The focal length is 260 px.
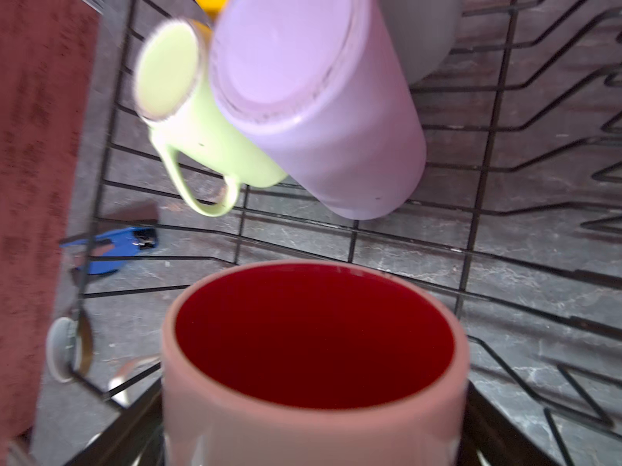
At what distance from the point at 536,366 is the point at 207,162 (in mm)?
248

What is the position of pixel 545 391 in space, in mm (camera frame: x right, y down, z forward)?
(148, 94, 173)

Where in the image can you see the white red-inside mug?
(314,335)

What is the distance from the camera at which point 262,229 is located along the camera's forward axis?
10.02 inches

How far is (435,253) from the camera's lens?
198 millimetres

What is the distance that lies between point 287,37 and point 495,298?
0.641ft

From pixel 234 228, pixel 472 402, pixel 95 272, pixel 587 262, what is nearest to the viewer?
pixel 472 402

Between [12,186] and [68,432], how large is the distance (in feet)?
1.16

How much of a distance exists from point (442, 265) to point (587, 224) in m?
0.08

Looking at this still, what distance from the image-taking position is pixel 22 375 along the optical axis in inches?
17.10

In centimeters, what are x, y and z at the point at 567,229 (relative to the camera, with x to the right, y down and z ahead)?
(16.2, -0.2, 17.1)

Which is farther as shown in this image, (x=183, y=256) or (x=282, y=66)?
(x=183, y=256)

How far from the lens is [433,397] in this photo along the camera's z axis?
0.05 meters

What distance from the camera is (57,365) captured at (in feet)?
1.22

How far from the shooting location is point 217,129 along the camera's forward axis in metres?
0.15

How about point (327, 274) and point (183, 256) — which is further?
point (183, 256)

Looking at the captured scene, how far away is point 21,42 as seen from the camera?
0.37m

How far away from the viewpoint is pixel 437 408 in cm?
5.4
